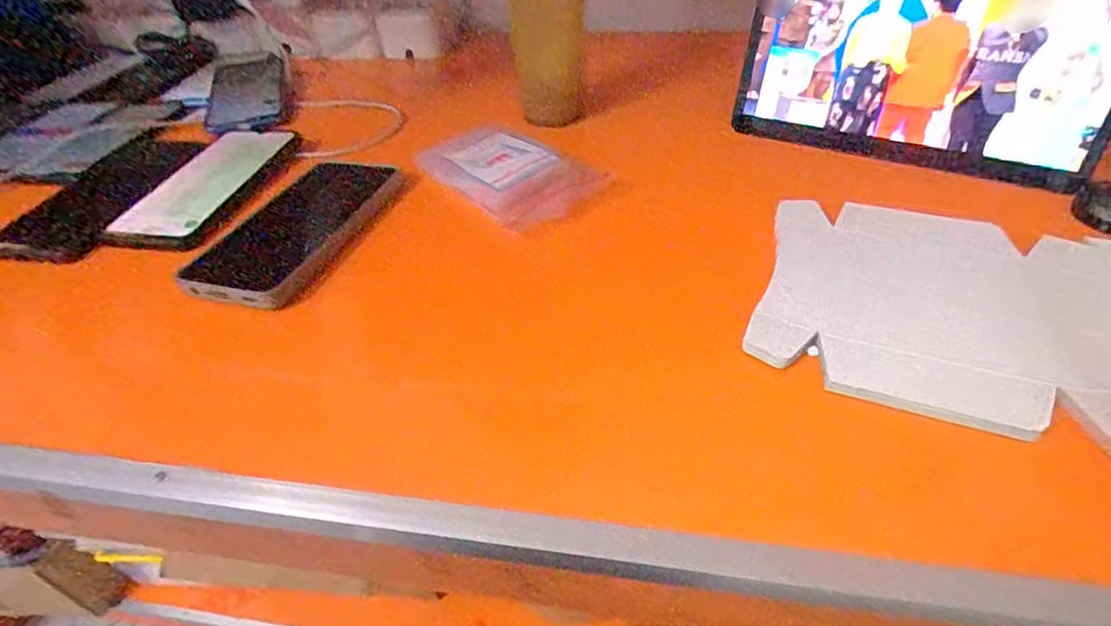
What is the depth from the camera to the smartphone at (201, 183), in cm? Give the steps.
Edges: (138, 247), (283, 131)
Actual span across the line of sight ~ 14.8 cm
Span in the image = sqrt((283 - 138)**2 + (247 - 131)**2) = 186 px
Focal length ~ 580 px
Depth = focal length * actual span / span in the image = 580 * 14.8 / 186 = 46.2 cm
